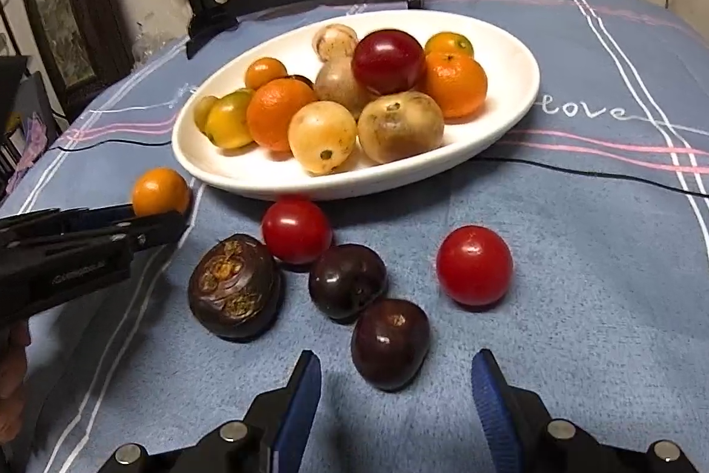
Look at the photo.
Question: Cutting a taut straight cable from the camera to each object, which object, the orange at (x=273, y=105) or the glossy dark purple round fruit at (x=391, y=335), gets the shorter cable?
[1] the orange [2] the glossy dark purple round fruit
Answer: [2] the glossy dark purple round fruit

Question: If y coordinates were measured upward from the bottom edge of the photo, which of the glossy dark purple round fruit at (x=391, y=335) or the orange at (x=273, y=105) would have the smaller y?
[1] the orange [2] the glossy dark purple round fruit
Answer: [2] the glossy dark purple round fruit

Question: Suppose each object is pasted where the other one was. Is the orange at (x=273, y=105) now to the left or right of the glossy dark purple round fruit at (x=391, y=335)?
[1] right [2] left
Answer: [1] right

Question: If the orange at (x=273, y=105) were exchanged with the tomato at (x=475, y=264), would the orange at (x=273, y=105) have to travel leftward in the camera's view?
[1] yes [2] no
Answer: [2] no

